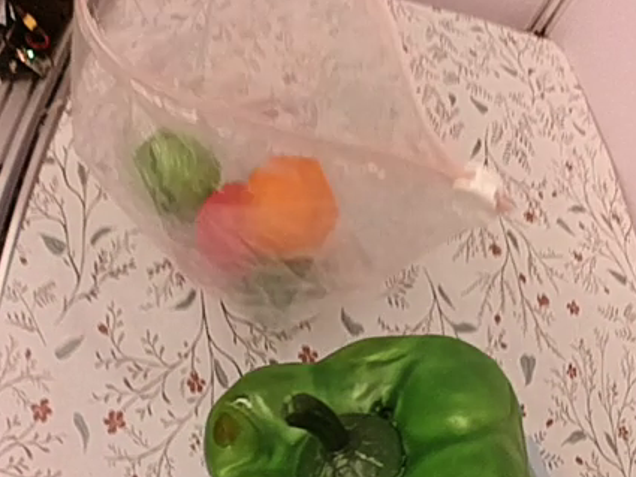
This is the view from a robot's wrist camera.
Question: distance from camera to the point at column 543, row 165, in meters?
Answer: About 0.598 m

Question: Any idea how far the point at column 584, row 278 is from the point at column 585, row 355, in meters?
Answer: About 0.094 m

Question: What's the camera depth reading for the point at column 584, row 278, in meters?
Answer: About 0.518 m

